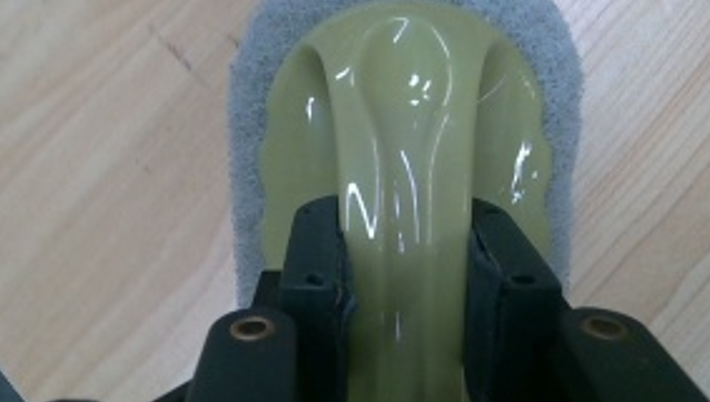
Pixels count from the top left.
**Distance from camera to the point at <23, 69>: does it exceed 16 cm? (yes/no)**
yes

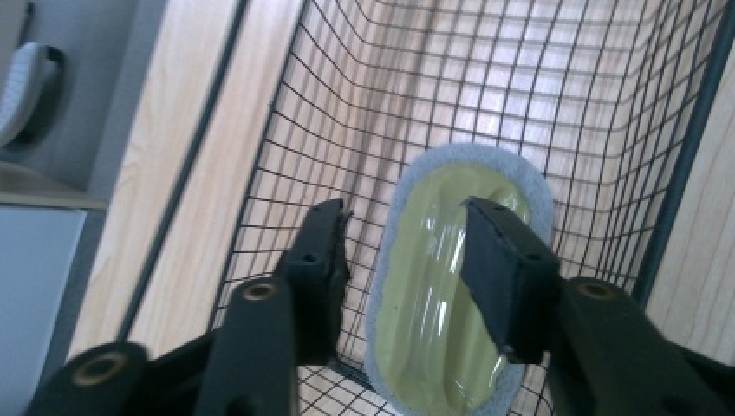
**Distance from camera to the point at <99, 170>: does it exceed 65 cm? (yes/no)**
yes

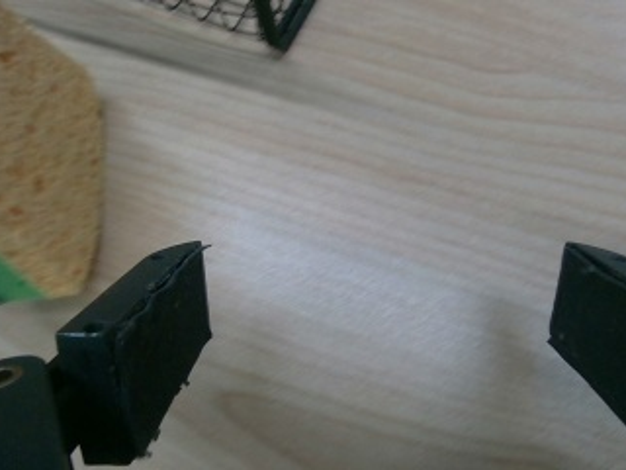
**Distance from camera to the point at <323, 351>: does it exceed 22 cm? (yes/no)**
no

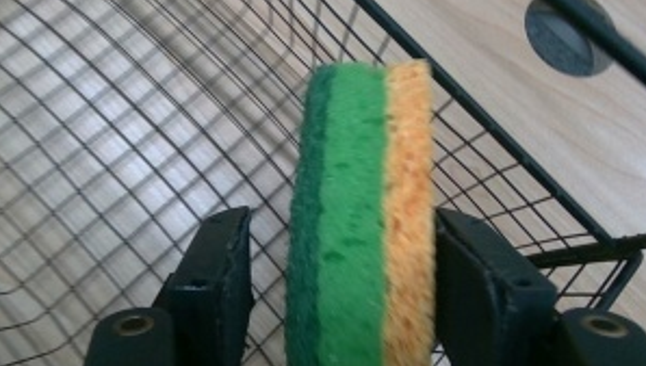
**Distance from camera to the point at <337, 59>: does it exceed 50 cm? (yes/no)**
no

